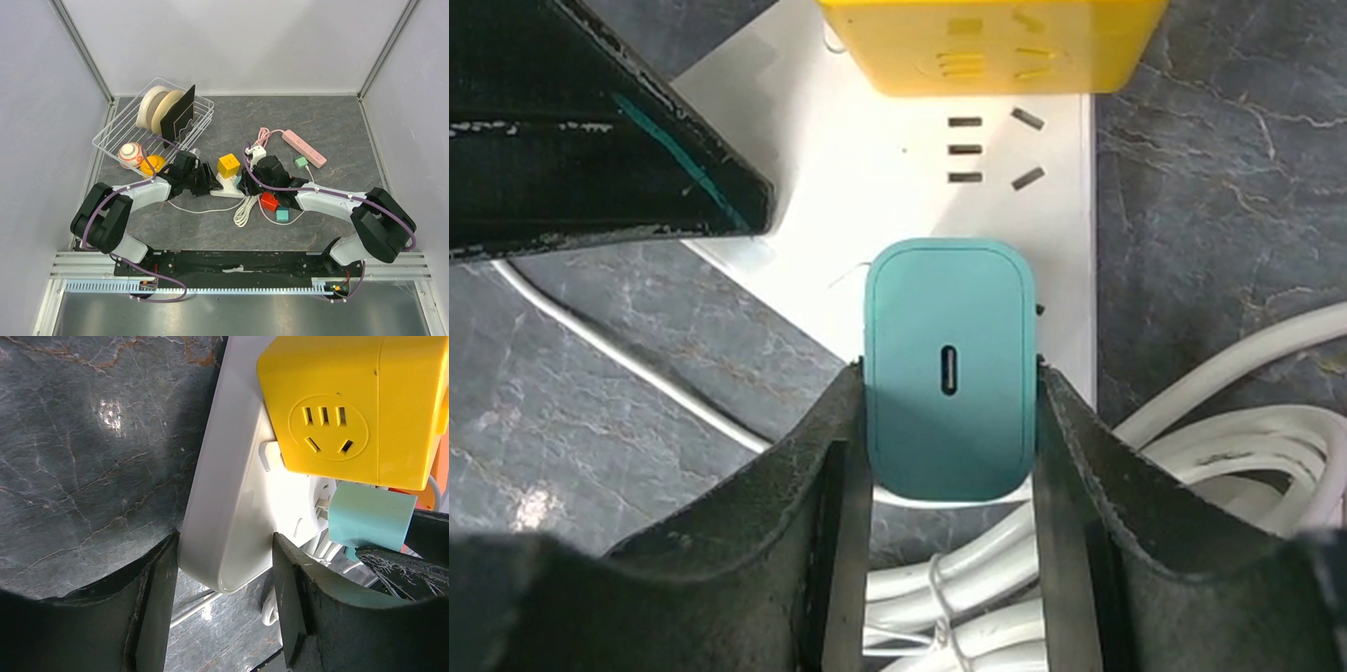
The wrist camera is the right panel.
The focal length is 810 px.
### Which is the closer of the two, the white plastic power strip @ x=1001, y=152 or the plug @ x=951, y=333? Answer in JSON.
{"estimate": "plug"}

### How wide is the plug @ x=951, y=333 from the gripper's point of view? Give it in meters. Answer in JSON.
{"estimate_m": 0.028}

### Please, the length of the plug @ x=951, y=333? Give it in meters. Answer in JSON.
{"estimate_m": 0.043}

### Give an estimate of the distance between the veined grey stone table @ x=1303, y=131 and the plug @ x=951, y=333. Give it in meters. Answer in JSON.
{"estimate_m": 0.115}

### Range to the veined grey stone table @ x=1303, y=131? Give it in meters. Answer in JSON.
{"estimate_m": 0.195}

